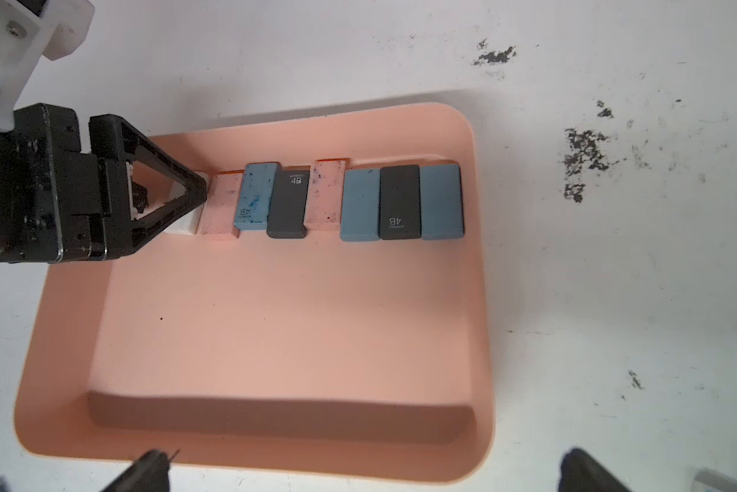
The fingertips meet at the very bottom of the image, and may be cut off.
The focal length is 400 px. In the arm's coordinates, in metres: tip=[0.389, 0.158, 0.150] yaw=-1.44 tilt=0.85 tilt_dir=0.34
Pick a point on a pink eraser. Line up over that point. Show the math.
Pink eraser: pixel (326, 174)
Spot straight below the gripper: (421, 435)
Error right in the image ~ -0.055 m
Error up in the image ~ 0.150 m
Image right, in the arm's axes = (cos(yaw), sin(yaw)) = (cos(-1.44), sin(-1.44)) = (0.130, -0.991)
Image up, in the arm's axes = (-sin(yaw), cos(yaw)) = (0.991, 0.130)
Move = error right * image right + error up * image up = -0.055 * (0.130, -0.991) + 0.150 * (0.991, 0.130) = (0.142, 0.074) m
New position = tip + move = (0.389, 0.158) + (0.142, 0.074) = (0.531, 0.232) m
Length of the move = sqrt(0.142**2 + 0.074**2) = 0.160 m
Lined up to begin with (within 0.02 m)? 0.160 >= 0.02, so no
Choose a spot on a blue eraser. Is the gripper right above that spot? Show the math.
Blue eraser: pixel (252, 211)
Spot straight below the gripper: (421, 435)
Error right in the image ~ -0.106 m
Error up in the image ~ 0.129 m
Image right, in the arm's axes = (cos(yaw), sin(yaw)) = (cos(-1.44), sin(-1.44)) = (0.130, -0.991)
Image up, in the arm's axes = (-sin(yaw), cos(yaw)) = (0.991, 0.130)
Move = error right * image right + error up * image up = -0.106 * (0.130, -0.991) + 0.129 * (0.991, 0.130) = (0.114, 0.122) m
New position = tip + move = (0.389, 0.158) + (0.114, 0.122) = (0.503, 0.280) m
Length of the move = sqrt(0.114**2 + 0.122**2) = 0.167 m
Lined up (within 0.02 m)? 0.167 >= 0.02, so no
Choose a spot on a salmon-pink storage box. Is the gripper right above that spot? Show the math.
Salmon-pink storage box: pixel (256, 350)
Spot straight below the gripper: (421, 435)
Error right in the image ~ -0.102 m
Error up in the image ~ 0.045 m
Image right, in the arm's axes = (cos(yaw), sin(yaw)) = (cos(-1.44), sin(-1.44)) = (0.130, -0.991)
Image up, in the arm's axes = (-sin(yaw), cos(yaw)) = (0.991, 0.130)
Move = error right * image right + error up * image up = -0.102 * (0.130, -0.991) + 0.045 * (0.991, 0.130) = (0.031, 0.107) m
New position = tip + move = (0.389, 0.158) + (0.031, 0.107) = (0.420, 0.265) m
Length of the move = sqrt(0.031**2 + 0.107**2) = 0.111 m
Lined up (within 0.02 m)? 0.111 >= 0.02, so no
